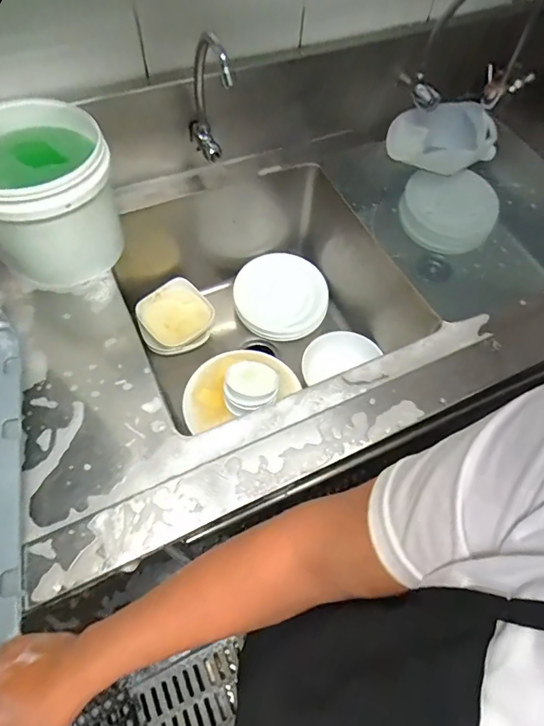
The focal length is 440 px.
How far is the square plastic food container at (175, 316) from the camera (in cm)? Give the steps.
Endpoints: (143, 340), (206, 299)
Real size ≈ 17.6 cm
Size in the image = √((206 - 143)² + (340 - 299)²) = 75 px
Depth = focal length × real size / size in the image = 440 × 17.6 / 75 = 103.3 cm
